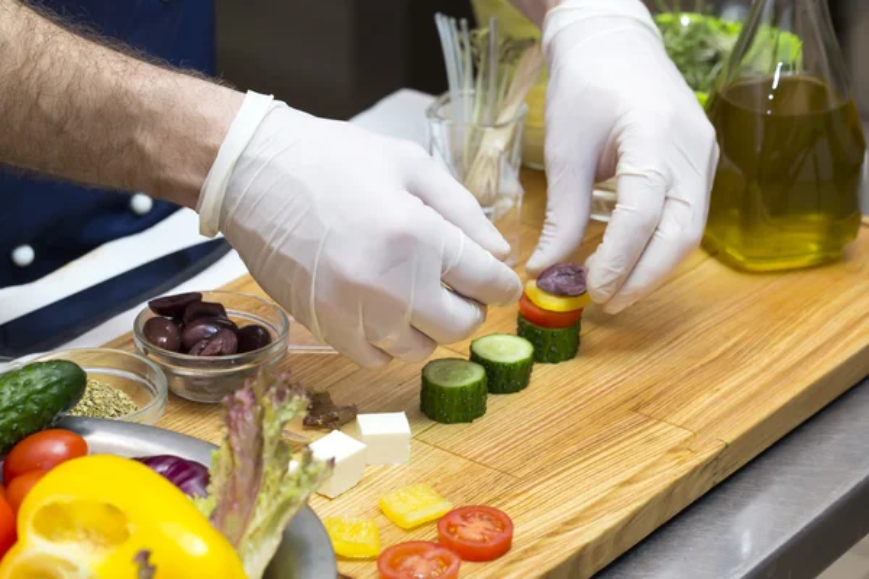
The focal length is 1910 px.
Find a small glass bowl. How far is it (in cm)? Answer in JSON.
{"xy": [219, 366], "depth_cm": 101.3}
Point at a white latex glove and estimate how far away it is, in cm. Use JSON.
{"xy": [355, 232], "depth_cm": 96.4}
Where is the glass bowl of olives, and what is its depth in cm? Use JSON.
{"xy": [210, 340], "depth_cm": 101.6}
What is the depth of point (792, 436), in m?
1.049
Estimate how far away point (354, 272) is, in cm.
96.5
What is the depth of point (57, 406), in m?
0.900
